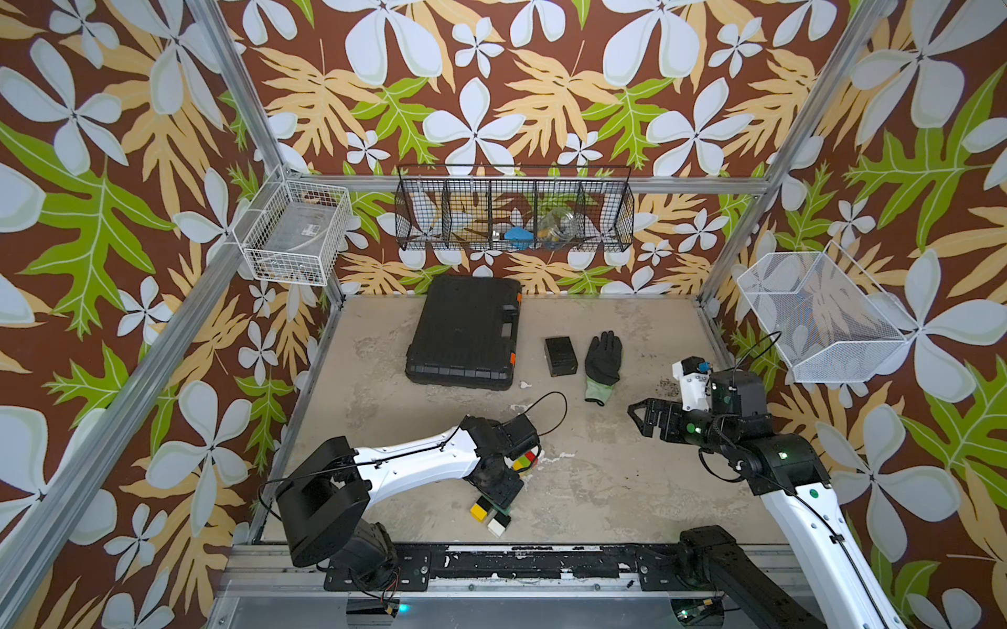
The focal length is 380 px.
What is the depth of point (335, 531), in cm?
41.7
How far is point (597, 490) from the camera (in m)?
0.859
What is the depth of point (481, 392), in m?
1.022
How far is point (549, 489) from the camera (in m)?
0.859
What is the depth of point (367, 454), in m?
0.484
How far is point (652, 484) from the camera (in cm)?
86.3
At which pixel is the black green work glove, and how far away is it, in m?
(603, 361), 1.059 m
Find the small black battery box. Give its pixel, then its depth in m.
(562, 361), 1.013 m
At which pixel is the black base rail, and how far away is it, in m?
(375, 568), 0.643 m
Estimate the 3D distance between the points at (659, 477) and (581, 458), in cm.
17.7
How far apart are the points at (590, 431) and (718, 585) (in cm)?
39.2
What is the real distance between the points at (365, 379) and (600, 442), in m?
0.634
